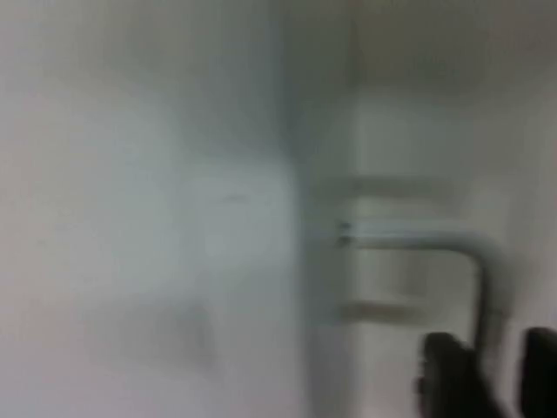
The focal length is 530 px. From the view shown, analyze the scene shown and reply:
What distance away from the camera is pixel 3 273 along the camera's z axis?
0.169 meters

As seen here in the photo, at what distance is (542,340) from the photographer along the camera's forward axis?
0.111 meters

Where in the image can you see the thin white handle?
[418,237]

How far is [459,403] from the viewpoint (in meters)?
0.105

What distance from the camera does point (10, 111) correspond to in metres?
0.139

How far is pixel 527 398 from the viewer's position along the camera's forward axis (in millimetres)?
87

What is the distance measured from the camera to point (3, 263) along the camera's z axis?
0.544 feet

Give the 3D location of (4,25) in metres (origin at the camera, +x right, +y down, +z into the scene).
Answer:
(-0.067, -0.046, 0.129)

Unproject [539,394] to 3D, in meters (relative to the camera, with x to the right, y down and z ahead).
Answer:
(0.049, 0.034, 0.103)

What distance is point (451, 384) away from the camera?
0.113m

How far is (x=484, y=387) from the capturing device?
91 millimetres
